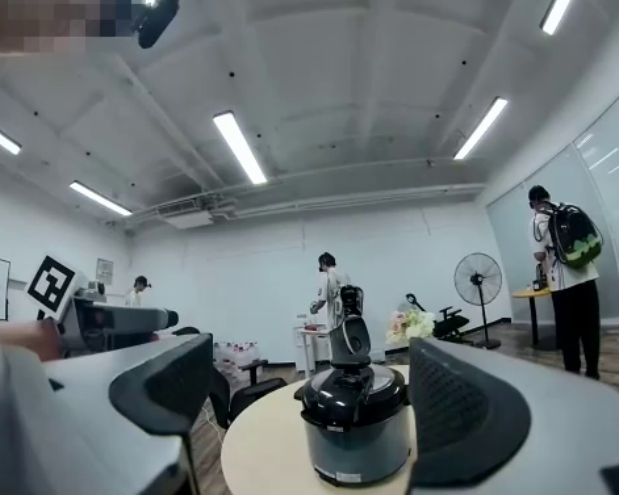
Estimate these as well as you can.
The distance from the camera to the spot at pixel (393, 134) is 325.7 centimetres.
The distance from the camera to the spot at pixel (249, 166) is 234.4 centimetres.
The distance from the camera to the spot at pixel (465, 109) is 222.8 centimetres.
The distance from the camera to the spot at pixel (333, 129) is 308.1 centimetres.
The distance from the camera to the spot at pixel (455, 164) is 349.8 centimetres.
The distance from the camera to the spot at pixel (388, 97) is 248.6 centimetres.
